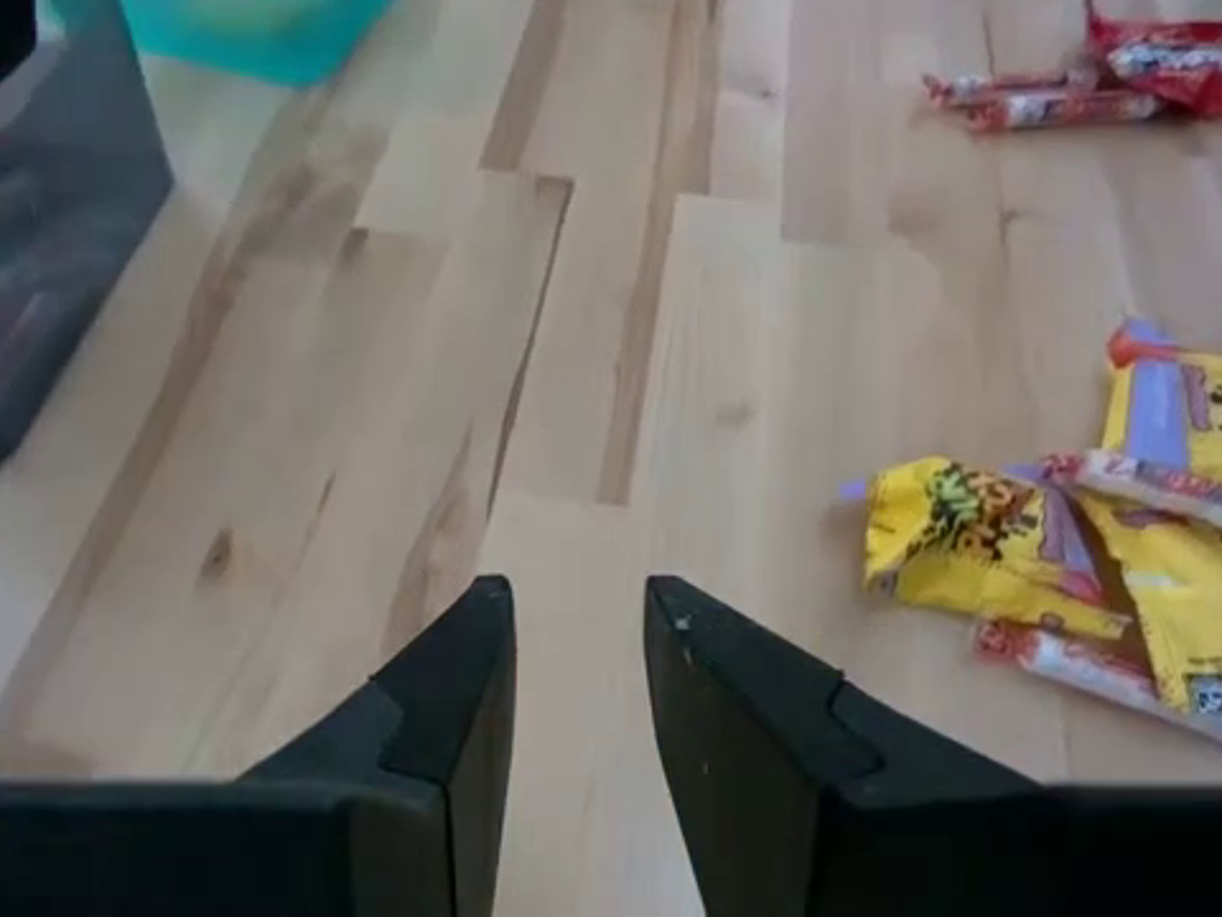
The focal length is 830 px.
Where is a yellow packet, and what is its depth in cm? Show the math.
Position in the image: (976, 551)
Opposite edges: (987, 617), (1014, 477)
Apparent span = √((1014 − 987)² + (617 − 477)²) = 143 px
Physical span ≈ 4.2 cm
Depth = focal length × physical span ÷ apparent span = 830 × 4.2 ÷ 143 = 24.4 cm
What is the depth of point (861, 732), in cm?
6.5
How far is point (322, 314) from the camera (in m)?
0.321
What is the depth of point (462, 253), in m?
0.334
